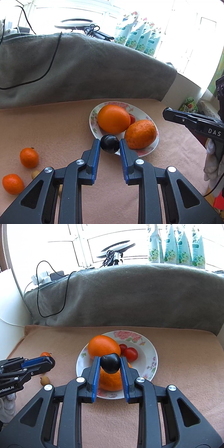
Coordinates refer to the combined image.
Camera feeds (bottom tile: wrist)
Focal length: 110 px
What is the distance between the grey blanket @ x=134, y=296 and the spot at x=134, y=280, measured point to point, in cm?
4.1 cm

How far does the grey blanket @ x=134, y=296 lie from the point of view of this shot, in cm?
24.3 cm

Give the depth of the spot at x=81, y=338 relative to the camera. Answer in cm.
33.8 cm

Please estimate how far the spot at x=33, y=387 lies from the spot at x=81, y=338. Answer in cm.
22.5 cm

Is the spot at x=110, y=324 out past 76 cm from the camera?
no

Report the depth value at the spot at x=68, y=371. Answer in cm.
25.0 cm

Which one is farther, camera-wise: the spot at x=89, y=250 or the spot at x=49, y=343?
the spot at x=89, y=250

